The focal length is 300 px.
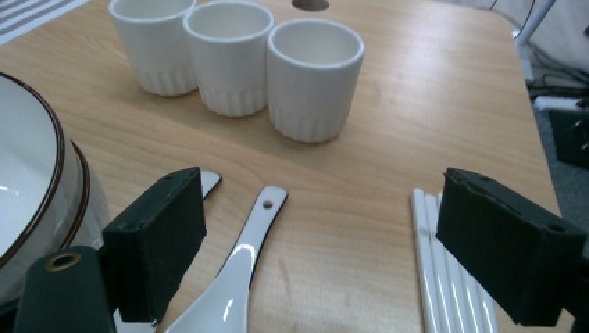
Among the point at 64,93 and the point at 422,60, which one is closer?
the point at 64,93

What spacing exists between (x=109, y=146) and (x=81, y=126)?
34mm

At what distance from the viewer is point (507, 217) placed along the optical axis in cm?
7.1

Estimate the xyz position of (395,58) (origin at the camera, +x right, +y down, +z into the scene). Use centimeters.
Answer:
(10.6, -11.2, 31.5)

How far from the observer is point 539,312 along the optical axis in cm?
6.8

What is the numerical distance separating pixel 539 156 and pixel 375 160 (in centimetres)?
13.3

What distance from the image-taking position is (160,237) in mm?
71

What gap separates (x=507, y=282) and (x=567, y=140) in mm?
1488

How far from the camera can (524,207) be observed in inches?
2.78

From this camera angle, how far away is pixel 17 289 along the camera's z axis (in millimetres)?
84

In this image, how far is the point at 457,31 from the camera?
0.362 m

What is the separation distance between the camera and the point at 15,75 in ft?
0.879

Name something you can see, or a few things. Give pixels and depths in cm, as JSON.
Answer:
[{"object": "white spoon", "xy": [242, 271], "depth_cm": 15.6}]

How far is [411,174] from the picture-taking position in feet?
0.712

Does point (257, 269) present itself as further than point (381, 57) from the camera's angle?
No

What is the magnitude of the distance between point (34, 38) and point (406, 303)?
414 millimetres

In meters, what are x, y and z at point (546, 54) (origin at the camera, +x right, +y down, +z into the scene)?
(1.293, -0.567, 1.531)

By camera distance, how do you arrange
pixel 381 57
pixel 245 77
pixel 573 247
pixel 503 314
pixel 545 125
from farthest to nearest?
pixel 545 125 → pixel 381 57 → pixel 245 77 → pixel 503 314 → pixel 573 247
